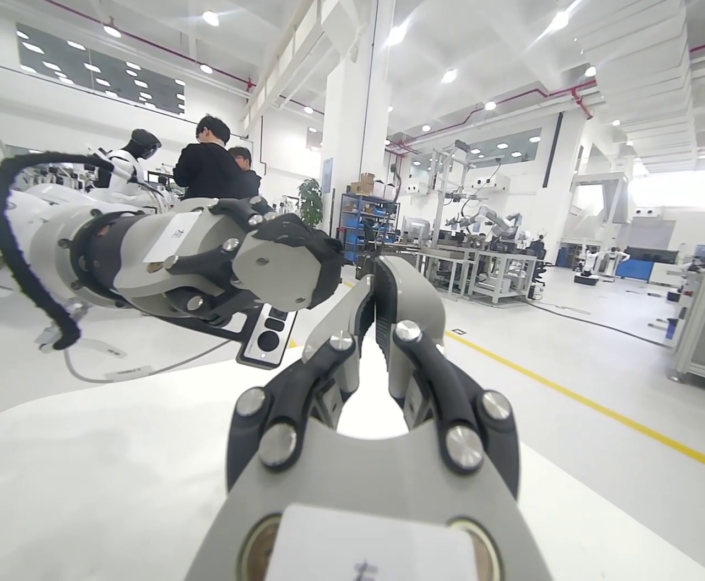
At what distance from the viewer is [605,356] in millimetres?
2323

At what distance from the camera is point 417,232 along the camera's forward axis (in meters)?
4.622

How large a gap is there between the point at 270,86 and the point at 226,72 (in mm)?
1220

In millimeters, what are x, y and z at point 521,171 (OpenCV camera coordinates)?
(3729, -2534, 6184)

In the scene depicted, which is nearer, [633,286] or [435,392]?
[435,392]

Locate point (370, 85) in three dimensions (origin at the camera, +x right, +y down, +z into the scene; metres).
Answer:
(-0.061, -3.880, 5.070)

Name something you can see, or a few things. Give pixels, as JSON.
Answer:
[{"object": "black cable", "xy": [30, 277]}]

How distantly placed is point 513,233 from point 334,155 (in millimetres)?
3749

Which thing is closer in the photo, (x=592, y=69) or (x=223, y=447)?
(x=223, y=447)

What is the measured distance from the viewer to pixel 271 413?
0.065 metres

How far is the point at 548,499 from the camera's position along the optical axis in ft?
0.991

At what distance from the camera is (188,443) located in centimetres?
29.9

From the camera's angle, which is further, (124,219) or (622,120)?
(622,120)

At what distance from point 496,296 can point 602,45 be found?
4.389 m

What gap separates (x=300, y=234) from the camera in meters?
0.117

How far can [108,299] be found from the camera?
0.521ft

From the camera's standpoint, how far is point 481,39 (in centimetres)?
457.5

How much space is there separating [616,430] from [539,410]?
1.263ft
